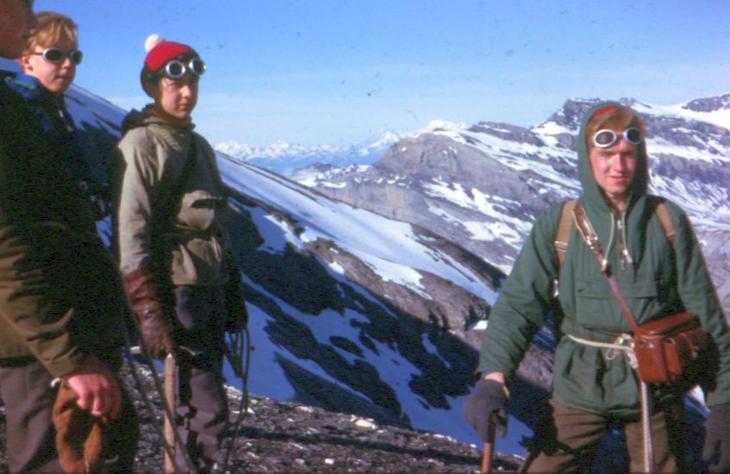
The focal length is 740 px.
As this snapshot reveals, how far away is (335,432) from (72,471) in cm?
584

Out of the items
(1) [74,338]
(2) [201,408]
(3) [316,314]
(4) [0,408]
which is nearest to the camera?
(1) [74,338]

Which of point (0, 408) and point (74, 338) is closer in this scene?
point (74, 338)

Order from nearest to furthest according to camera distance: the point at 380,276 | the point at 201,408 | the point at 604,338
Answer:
the point at 604,338
the point at 201,408
the point at 380,276

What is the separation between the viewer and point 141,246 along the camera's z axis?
14.3ft

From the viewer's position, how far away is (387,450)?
8.29m

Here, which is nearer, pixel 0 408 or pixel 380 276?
pixel 0 408

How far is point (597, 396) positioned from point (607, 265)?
67 cm

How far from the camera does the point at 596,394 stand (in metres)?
3.78

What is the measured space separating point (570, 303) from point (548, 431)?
0.68 m

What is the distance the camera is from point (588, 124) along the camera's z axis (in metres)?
4.01

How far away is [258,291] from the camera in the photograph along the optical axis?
32.3 metres

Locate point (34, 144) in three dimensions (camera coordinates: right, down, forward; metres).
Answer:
(-1.35, -0.38, 3.03)

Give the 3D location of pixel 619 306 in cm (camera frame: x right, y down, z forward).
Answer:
(130, 35, 378)

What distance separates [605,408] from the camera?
3777 mm

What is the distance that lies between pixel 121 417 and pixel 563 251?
2.37 m

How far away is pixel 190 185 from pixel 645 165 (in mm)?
2707

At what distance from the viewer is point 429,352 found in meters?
36.4

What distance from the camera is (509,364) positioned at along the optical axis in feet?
12.8

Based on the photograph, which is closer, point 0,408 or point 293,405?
point 0,408

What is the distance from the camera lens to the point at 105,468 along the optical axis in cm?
335

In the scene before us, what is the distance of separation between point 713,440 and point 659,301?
28.7 inches

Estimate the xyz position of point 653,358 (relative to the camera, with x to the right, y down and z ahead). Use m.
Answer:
(1.41, 0.59, 3.62)
